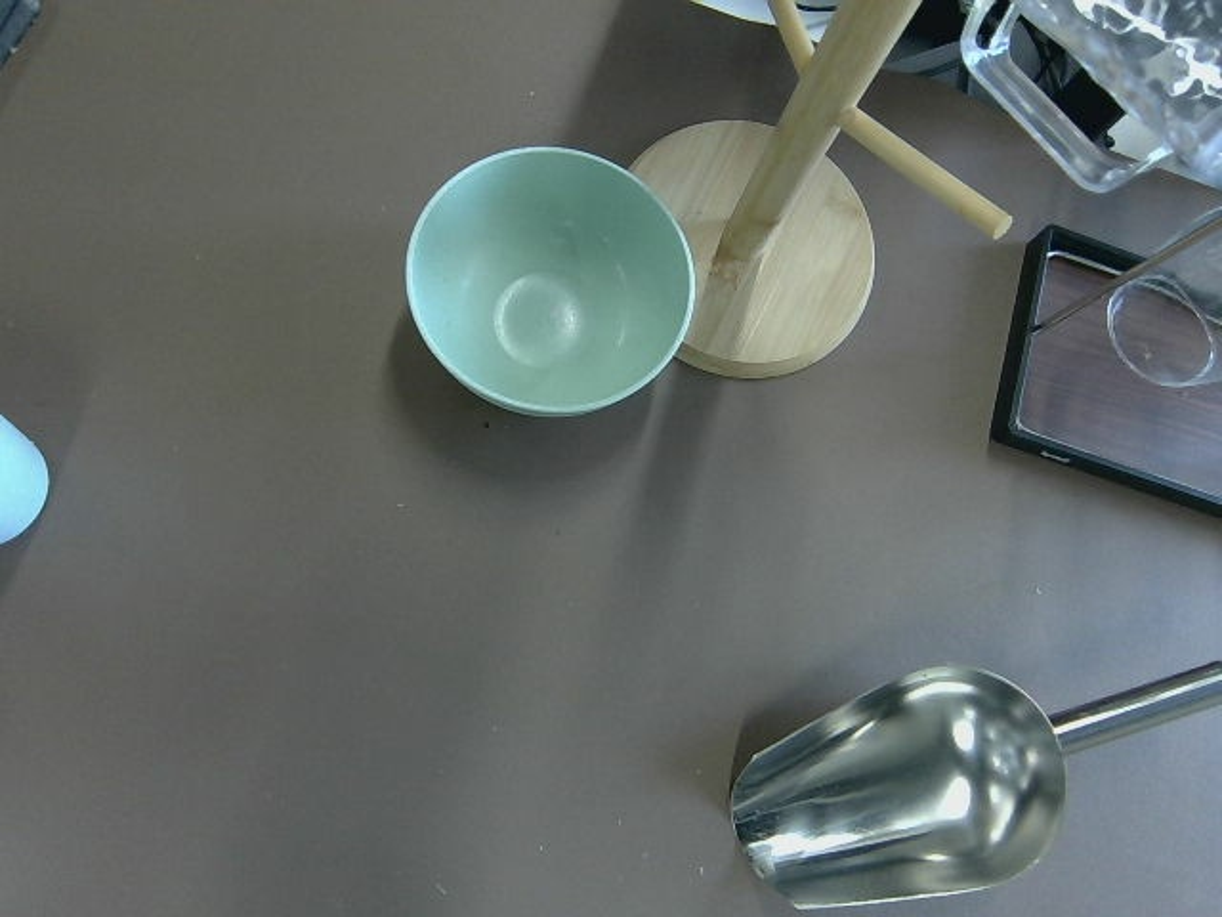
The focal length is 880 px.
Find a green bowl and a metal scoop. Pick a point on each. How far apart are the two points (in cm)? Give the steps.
Green bowl: pixel (548, 283), depth ~ 45.9 cm
Metal scoop: pixel (909, 788), depth ~ 40.2 cm
Difference in the image plane ~ 29.4 cm
Depth difference = 45.9 - 40.2 = 5.7 cm
Straight-line distance = sqrt(difference in the image plane**2 + depth difference**2) = sqrt(29.4**2 + 5.7**2) = 29.9 cm
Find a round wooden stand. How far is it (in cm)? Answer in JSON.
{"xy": [781, 260], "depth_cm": 47.7}
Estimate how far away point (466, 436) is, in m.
0.443
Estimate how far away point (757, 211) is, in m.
0.428
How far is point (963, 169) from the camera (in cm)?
52.3
